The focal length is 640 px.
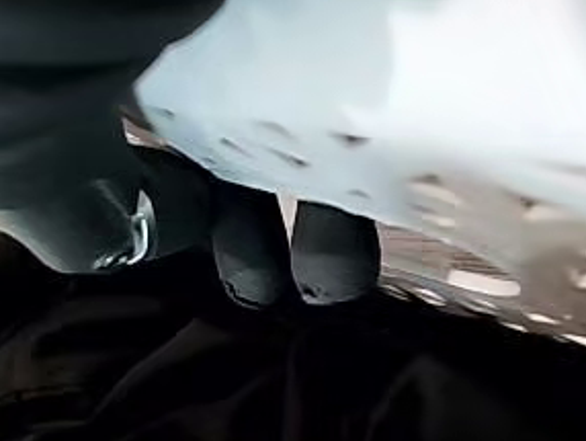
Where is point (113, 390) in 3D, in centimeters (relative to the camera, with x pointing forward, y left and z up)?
(15.6, 4.2, -4.0)

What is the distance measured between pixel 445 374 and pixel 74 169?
0.07 meters

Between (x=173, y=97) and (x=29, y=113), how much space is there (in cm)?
2.4

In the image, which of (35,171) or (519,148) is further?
(35,171)

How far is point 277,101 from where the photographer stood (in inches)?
3.00

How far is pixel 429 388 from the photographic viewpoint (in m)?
0.11

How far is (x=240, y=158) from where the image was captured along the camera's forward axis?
3.66 inches

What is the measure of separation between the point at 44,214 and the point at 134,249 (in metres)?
0.02

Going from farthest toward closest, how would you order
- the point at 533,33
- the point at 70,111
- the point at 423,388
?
the point at 423,388 > the point at 70,111 > the point at 533,33

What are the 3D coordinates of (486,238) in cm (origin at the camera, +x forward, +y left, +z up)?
(7.6, -2.3, -0.2)

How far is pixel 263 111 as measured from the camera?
0.08m

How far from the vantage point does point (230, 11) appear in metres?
0.07

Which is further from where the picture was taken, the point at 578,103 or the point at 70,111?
the point at 70,111

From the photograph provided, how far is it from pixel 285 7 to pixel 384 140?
0.02m

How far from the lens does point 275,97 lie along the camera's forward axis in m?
0.08

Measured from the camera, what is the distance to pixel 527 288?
88 millimetres

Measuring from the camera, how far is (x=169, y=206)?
4.45 inches

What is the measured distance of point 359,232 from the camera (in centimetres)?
10.4

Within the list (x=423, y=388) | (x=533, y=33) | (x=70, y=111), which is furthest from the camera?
(x=423, y=388)

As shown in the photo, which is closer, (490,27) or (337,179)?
(490,27)

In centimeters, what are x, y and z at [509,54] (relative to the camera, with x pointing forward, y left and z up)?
(5.1, -1.7, 1.3)

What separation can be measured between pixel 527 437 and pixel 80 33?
8.6cm
